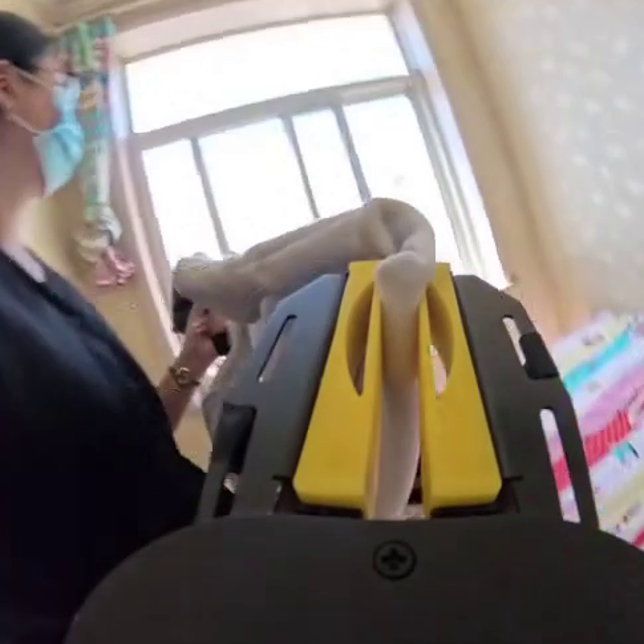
**Question:** How much greater is the camera distance to the surface at [215, 72] than to the surface at [640, 187]? Reply in plain English.
**Answer:** The surface at [215, 72] is farther by 2.1 ft.

**Question:** What margin of depth does the surface at [567, 156] have over the surface at [328, 412]? Reply in plain English.
**Answer:** 4.0 ft farther.

**Question:** From this vantage point, how far off is the surface at [381, 51]? Reply in plain English.
**Answer:** Looks like 5.7 ft.

**Question:** What distance separates the surface at [270, 56] from the camera? Reply in plain English.
**Answer:** I'd estimate 5.5 ft.

**Question:** Estimate the distance between the camera and the surface at [473, 474]. Reply in plain English.
**Answer:** Its depth is about 0.2 ft.

**Question:** From the surface at [328, 412], how far is the surface at [567, 156]? Reply in plain English.
**Answer:** Approximately 5.9 ft.

